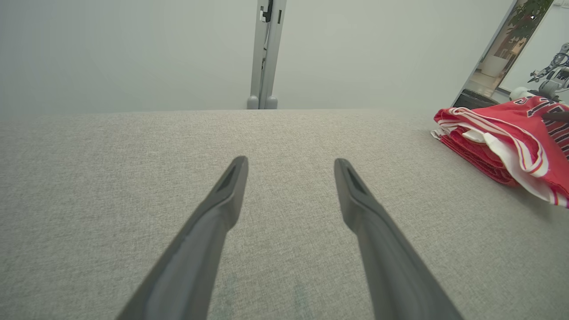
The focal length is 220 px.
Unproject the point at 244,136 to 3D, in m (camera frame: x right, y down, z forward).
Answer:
(-0.052, -0.021, 0.288)

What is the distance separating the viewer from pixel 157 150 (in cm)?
23.5

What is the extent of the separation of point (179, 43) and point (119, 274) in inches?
23.45

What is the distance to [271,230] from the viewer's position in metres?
0.18

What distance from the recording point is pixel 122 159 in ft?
0.70

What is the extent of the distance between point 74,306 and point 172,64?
2.004 ft

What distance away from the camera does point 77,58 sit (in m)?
0.50

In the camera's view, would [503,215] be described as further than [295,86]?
No

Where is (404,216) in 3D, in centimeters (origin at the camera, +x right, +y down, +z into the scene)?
(12.3, 6.5, 21.8)

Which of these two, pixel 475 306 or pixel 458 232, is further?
pixel 458 232

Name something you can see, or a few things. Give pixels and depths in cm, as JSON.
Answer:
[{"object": "grey post", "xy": [265, 54], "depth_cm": 67.5}]

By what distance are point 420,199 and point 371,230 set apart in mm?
217

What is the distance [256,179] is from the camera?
0.22 metres

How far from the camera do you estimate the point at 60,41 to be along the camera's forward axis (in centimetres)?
47.2

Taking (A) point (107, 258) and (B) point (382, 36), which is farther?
(B) point (382, 36)

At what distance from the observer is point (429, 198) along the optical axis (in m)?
0.25

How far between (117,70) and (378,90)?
911 millimetres

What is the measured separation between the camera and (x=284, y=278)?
151mm
